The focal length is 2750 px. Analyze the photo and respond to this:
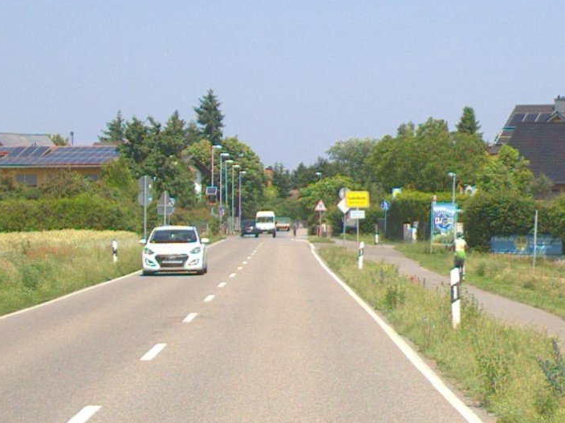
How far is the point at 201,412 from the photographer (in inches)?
867

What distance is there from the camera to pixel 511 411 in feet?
75.0

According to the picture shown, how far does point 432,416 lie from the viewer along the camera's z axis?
22.3m

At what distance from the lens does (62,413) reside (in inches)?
850

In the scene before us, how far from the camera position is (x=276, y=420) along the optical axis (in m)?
21.2

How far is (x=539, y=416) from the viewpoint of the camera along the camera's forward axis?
20986 millimetres

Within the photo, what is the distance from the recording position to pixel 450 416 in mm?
22271
